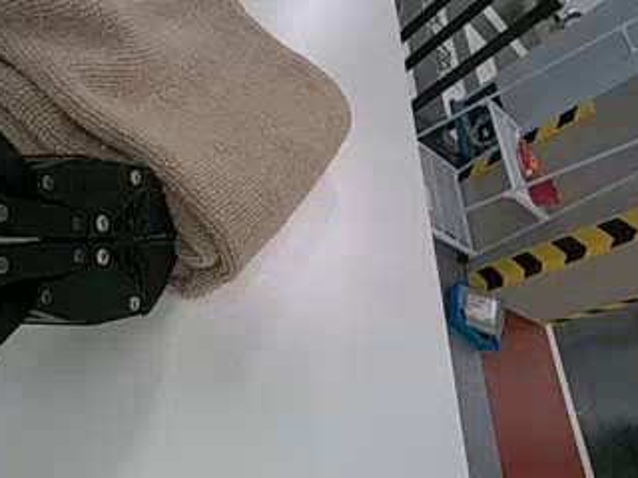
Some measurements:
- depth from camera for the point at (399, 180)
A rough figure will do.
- Approximately 0.40 m.
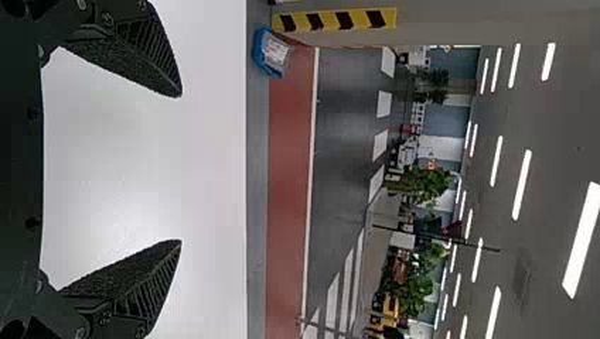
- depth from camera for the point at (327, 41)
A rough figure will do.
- Approximately 2.39 m.
